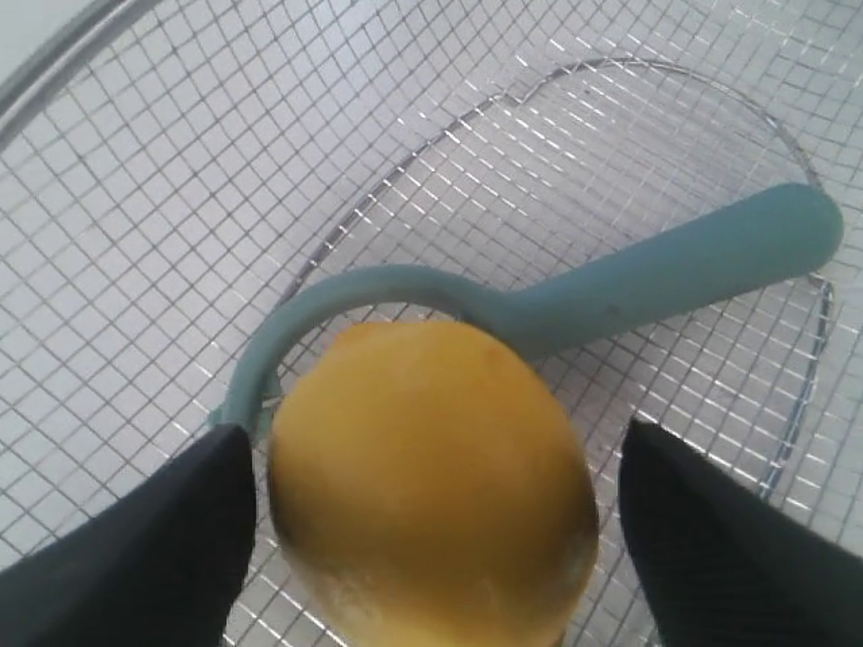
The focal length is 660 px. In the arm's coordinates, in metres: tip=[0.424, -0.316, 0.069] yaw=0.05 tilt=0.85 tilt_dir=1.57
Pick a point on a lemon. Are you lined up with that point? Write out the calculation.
Lemon: at (433, 498)
Where the gripper would land if lowered straight down: (438, 470)
Gap right in the image ≈ -0.002 m
Gap up in the image ≈ -0.010 m
Image right, in the arm's axes = (cos(yaw), sin(yaw)) = (cos(0.05), sin(0.05)) = (0.999, 0.050)
Image up, in the arm's axes = (-sin(yaw), cos(yaw)) = (-0.050, 0.999)
Move = gap right * image right + gap up * image up = -0.002 * (0.999, 0.050) + (-0.010) * (-0.050, 0.999) = (-0.001, -0.010) m
Target = tip + move = (0.424, -0.316) + (-0.001, -0.010) = (0.423, -0.326) m
Distance to move = sqrt((-0.001)^2 + (-0.010)^2) = 0.010 m
Lined up (within 0.02 m)? 0.010 < 0.02, so yes
